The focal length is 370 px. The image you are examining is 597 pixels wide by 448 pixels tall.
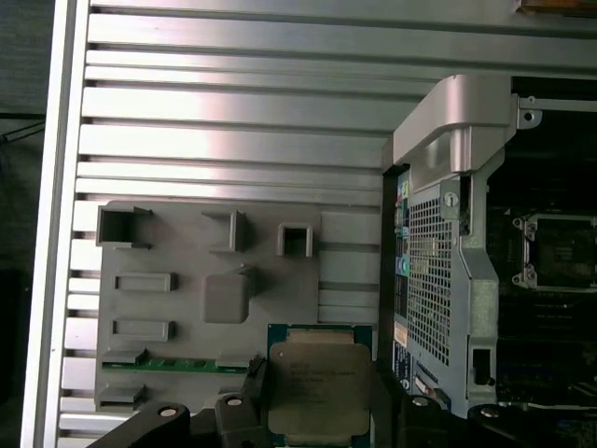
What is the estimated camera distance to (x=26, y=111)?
1235 millimetres

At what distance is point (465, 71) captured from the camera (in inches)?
15.32

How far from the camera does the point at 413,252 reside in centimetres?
31.0

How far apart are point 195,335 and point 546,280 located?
347 millimetres

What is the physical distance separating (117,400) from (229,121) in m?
0.29

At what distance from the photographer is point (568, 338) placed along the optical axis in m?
0.35

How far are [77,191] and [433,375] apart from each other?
14.63 inches

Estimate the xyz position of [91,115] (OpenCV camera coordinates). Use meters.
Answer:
(-0.214, -0.118, 0.384)

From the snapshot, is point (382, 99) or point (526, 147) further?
point (382, 99)

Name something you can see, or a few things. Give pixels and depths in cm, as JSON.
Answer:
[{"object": "silver-topped square cpu", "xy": [319, 383], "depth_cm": 15.2}]

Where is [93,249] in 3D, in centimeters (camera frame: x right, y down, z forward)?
(-20.8, 2.2, 37.7)

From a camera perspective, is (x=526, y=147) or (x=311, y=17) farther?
(x=311, y=17)

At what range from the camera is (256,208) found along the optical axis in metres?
0.37

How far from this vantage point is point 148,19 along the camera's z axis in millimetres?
389

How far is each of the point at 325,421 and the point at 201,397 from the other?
251 millimetres

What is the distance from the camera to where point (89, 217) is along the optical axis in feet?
1.24

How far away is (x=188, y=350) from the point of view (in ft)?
1.20

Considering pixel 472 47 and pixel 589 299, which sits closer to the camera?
pixel 589 299
